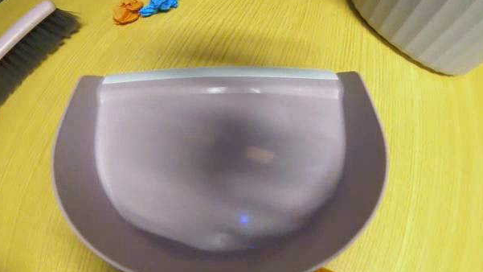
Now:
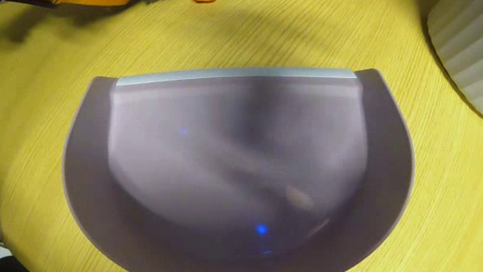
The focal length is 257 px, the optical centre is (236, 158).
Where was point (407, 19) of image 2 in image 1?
[332, 1]
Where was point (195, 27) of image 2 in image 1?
[126, 53]
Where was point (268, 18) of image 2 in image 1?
[195, 28]
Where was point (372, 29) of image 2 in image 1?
[299, 17]
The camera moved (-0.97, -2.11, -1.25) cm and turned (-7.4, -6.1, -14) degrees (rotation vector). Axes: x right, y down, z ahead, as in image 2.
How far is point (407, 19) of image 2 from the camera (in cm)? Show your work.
Same point in image 1: (332, 1)
Lens distortion: too large to triangulate
Depth ≈ 21.2 cm
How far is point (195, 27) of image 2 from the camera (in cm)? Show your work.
Same point in image 1: (126, 53)
Lens distortion: too large to triangulate
Depth ≈ 21.3 cm
